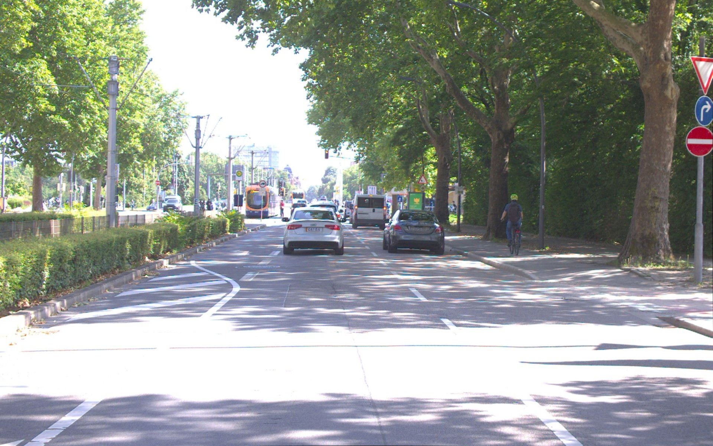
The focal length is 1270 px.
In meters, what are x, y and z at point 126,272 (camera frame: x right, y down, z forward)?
(-4.62, 1.08, 25.80)

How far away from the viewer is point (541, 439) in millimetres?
8534

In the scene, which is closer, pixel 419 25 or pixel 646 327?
pixel 646 327

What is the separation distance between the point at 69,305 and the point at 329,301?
4.07 metres

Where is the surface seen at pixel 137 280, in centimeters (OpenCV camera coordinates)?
(-426, 122, 2502)

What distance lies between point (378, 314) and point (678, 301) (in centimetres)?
611

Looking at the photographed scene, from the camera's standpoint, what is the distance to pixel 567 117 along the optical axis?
4503 cm

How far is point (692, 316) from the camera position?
745 inches

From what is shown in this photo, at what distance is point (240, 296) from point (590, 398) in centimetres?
1114

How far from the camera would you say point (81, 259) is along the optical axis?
20701 millimetres

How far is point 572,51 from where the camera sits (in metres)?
46.5

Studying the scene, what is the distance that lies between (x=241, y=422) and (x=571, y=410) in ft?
8.63

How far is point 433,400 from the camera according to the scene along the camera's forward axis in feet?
33.1

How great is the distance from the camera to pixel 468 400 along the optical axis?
33.4ft

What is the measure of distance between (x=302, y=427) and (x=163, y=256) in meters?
24.4

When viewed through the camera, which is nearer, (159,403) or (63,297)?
(159,403)

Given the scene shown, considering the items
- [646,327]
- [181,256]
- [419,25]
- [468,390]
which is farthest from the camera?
[419,25]

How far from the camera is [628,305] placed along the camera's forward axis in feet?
67.5

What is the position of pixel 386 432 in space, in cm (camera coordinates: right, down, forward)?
(22, 145, 869)

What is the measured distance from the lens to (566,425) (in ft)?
30.0

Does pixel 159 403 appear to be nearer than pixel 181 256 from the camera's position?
Yes

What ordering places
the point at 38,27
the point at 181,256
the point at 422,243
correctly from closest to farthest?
the point at 181,256 < the point at 422,243 < the point at 38,27

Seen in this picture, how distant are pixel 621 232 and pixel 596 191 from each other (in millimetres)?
5132
